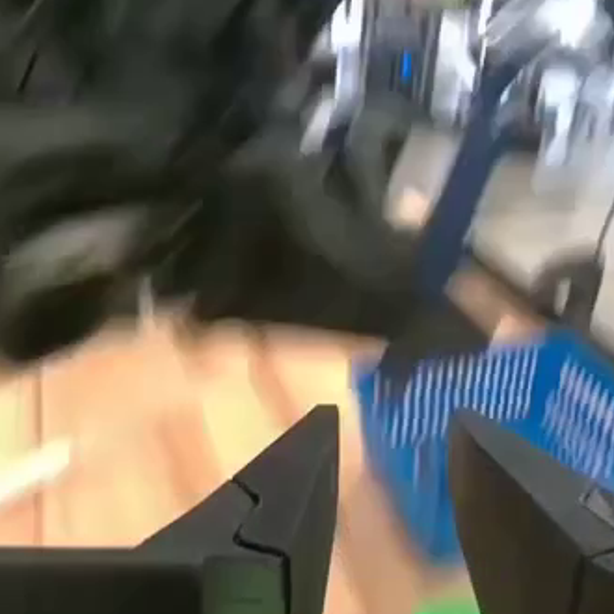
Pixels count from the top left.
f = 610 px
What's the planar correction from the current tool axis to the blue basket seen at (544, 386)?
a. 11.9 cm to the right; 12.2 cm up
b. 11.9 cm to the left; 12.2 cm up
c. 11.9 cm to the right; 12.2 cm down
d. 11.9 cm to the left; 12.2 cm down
c
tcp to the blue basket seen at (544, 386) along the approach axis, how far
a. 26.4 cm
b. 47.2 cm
a
